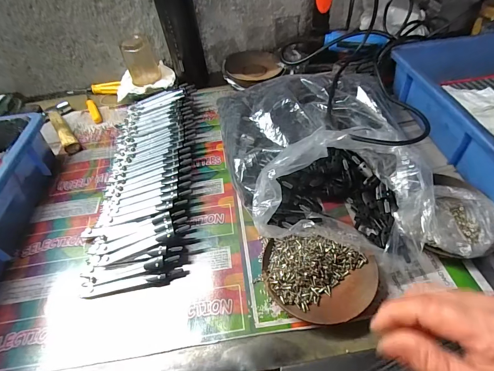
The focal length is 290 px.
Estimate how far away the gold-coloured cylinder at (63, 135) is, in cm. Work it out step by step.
Edge pixels: (49, 111), (76, 153)
Real span ≈ 8.9 cm
Span in pixels = sqrt((76 - 49)^2 + (153 - 111)^2) = 50 px
Depth = focal length * real span / span in pixels = 290 * 8.9 / 50 = 51.6 cm
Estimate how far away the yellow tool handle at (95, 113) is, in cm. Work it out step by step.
Edge pixels: (88, 99), (99, 123)
Real span ≈ 5.2 cm
Span in pixels = sqrt((99 - 88)^2 + (123 - 99)^2) = 26 px
Depth = focal length * real span / span in pixels = 290 * 5.2 / 26 = 58.0 cm
